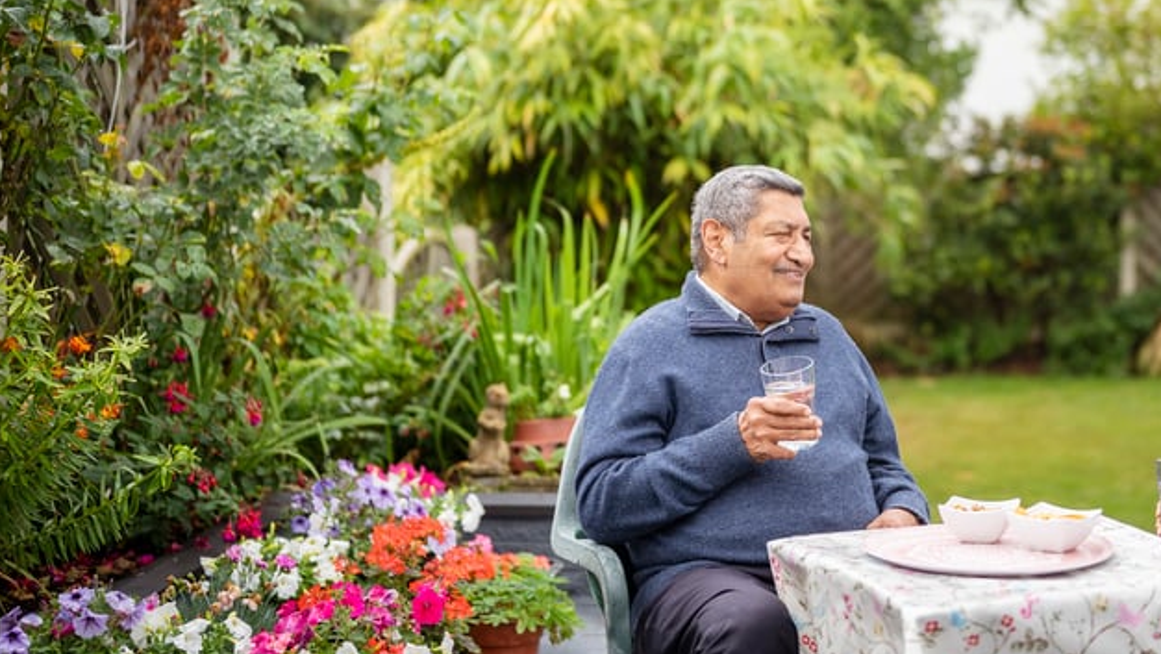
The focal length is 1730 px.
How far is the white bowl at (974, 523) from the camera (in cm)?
246.3
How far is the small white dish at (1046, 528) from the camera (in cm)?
238.5
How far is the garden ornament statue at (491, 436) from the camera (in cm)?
455.1
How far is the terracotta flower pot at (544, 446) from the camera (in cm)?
463.3
